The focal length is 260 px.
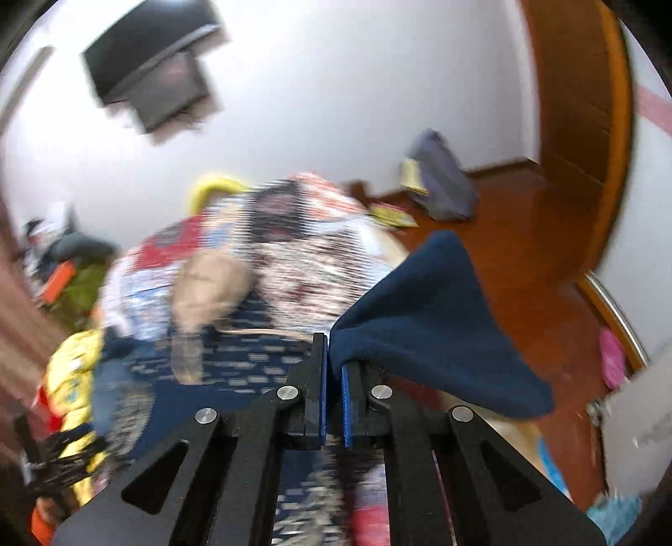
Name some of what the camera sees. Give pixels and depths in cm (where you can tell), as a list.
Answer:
- pink shoe (613, 357)
- grey bag (445, 185): 111.9 cm
- navy sleeve cuff (429, 319)

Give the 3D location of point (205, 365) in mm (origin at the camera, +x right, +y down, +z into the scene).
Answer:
(-165, 115, 305)

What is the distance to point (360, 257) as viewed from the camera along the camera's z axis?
1.501ft

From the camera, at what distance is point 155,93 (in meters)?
0.743

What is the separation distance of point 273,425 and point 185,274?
526mm

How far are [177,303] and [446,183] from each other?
3.997ft

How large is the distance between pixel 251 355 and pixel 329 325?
123 millimetres

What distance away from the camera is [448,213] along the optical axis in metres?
1.129

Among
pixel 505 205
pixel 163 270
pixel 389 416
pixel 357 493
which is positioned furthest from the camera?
pixel 505 205

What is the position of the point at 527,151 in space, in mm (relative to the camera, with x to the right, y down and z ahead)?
(1447, -932, 1300)

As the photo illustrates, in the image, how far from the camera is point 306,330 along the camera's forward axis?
379 millimetres

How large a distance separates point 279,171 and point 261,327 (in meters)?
1.096

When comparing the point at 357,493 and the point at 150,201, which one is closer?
the point at 357,493

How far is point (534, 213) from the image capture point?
1050 mm

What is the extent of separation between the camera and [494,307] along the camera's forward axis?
805 millimetres

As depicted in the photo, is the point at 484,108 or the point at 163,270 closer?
the point at 163,270

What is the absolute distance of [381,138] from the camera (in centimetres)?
119.3

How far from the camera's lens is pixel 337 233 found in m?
0.518
